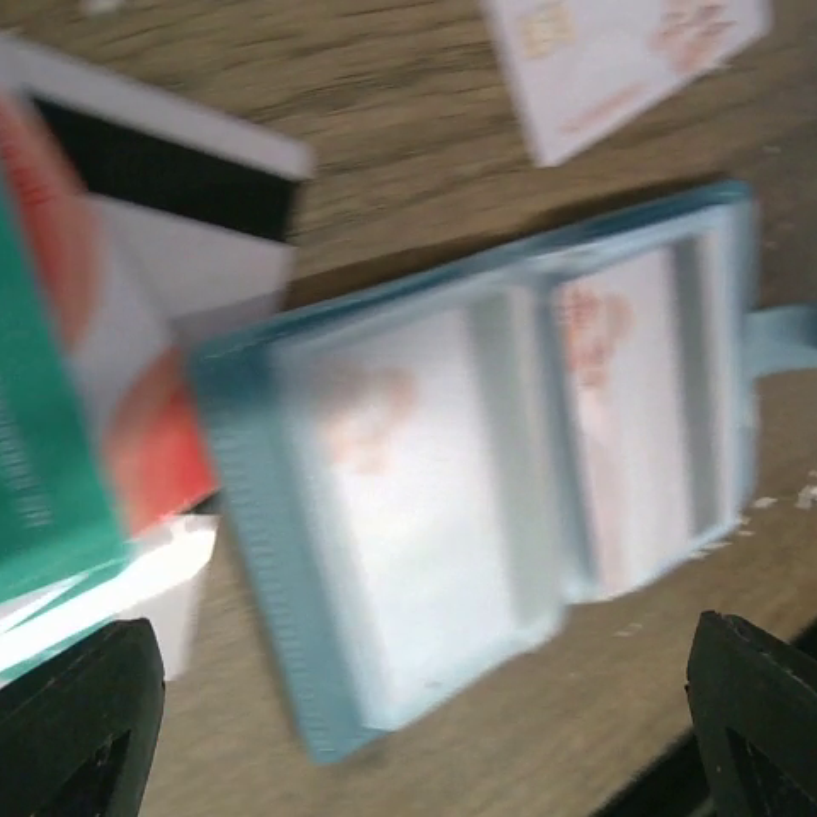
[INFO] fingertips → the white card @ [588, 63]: 5.2 in
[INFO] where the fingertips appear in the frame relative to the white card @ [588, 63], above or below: below
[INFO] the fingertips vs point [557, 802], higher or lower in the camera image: higher
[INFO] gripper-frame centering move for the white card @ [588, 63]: 1.5 in to the right, 3.2 in up
